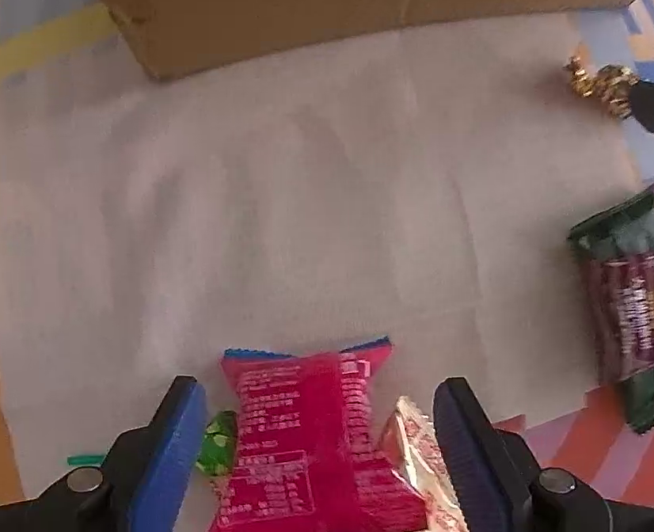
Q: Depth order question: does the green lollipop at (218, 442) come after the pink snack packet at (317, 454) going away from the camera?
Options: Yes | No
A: Yes
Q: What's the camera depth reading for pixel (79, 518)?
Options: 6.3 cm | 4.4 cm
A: 6.3 cm
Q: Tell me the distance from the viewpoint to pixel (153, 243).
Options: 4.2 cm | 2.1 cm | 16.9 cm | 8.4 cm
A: 16.9 cm
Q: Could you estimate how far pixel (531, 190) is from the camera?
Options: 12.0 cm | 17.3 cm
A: 17.3 cm
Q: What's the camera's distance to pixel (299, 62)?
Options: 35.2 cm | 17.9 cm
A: 17.9 cm
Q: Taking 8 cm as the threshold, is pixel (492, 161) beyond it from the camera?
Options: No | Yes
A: Yes
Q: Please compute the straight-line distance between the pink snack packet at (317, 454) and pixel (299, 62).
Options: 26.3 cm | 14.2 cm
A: 14.2 cm
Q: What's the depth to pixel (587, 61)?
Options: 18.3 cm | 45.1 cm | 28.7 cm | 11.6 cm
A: 18.3 cm
